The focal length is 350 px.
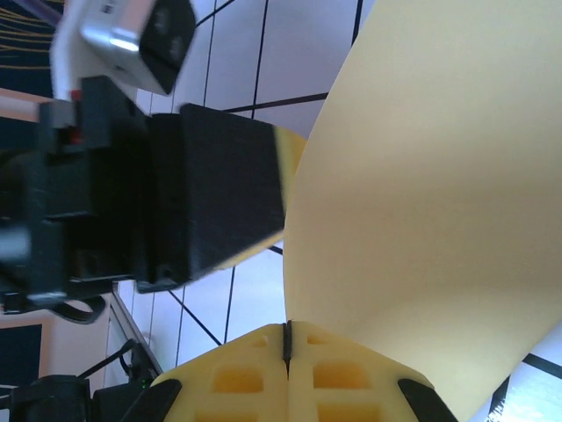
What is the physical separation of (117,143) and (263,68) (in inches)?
7.25

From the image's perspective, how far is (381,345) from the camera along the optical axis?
0.153 m

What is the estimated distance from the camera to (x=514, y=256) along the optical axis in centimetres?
12.2

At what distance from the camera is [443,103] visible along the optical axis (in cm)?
14.5

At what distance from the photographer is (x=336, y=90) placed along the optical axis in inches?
7.44

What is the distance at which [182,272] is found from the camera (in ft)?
0.387

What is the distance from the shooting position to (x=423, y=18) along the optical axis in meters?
0.153

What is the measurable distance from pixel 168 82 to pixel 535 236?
0.528 feet

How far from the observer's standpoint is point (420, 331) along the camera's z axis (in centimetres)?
14.3

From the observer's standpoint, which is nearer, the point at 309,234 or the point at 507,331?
the point at 507,331

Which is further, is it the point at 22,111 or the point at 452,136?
the point at 22,111

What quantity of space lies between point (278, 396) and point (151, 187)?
0.088m

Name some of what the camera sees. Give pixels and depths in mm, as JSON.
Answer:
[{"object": "paper", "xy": [439, 176], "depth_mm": 145}]

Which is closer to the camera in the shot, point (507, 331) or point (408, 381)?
point (408, 381)

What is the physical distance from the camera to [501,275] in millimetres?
124

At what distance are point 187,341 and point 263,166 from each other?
295 millimetres

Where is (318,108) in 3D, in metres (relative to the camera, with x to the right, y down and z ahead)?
(0.023, -0.064, 0.209)

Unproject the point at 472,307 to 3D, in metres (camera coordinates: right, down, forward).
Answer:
(0.073, 0.035, 0.131)
